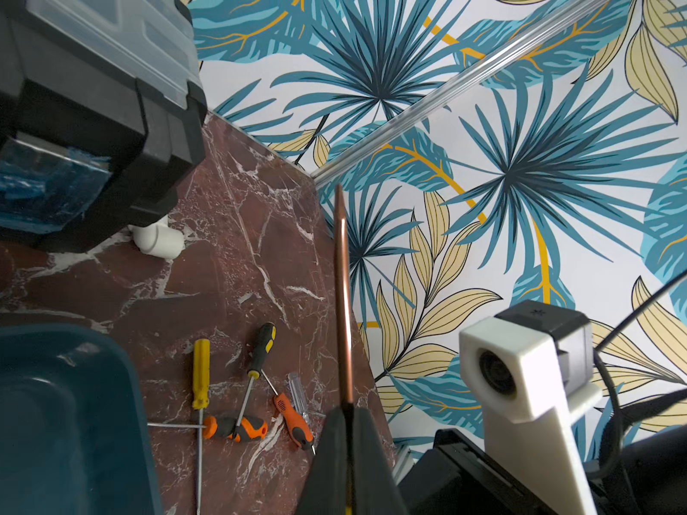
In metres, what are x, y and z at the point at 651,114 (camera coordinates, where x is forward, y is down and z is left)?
(0.556, -0.263, -0.604)

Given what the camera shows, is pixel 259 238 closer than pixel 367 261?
Yes

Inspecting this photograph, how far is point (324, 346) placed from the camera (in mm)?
571

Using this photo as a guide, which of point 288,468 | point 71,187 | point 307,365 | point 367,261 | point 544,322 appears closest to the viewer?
point 544,322

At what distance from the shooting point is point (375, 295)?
0.792 m

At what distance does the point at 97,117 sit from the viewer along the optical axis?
162mm

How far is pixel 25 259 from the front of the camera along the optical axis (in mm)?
242

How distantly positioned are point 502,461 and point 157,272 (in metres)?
0.359

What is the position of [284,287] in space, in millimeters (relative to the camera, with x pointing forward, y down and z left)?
(531, 51, 109)

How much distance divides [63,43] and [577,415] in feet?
0.937

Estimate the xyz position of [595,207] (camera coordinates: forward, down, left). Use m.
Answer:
(0.583, -0.095, -0.516)

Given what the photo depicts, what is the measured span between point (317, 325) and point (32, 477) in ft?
1.346

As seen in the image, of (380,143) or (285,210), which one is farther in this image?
(380,143)

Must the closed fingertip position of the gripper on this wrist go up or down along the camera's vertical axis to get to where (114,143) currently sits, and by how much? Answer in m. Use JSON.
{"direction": "up", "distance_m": 0.116}

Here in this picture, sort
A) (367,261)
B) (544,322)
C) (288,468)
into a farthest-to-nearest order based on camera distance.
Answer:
(367,261), (288,468), (544,322)

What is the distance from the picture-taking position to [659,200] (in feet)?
1.764

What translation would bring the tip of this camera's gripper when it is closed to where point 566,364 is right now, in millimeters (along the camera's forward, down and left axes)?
(19, -10, -88)

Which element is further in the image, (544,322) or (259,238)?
(259,238)

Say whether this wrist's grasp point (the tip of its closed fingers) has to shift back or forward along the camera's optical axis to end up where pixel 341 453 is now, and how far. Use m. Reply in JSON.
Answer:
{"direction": "back", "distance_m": 0.022}

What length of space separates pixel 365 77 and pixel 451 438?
2.203 feet

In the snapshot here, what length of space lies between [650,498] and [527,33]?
0.837 m

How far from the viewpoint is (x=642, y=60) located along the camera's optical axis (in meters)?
0.572

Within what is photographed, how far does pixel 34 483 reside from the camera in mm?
199

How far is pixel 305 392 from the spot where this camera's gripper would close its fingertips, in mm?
416

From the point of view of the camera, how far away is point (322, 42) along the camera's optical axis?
0.538 m

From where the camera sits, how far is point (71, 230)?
0.227 m

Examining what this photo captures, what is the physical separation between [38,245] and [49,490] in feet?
0.564
